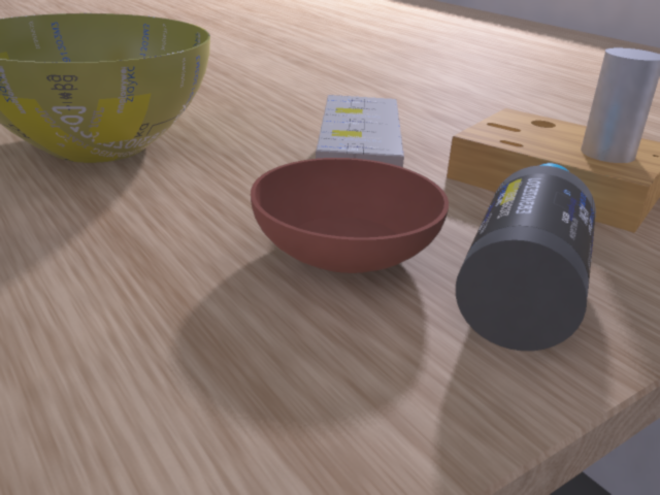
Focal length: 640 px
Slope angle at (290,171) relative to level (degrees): 83°
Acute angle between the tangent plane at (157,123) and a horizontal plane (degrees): 52°
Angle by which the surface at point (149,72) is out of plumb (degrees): 5°
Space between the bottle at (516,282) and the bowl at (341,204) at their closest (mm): 18 millimetres
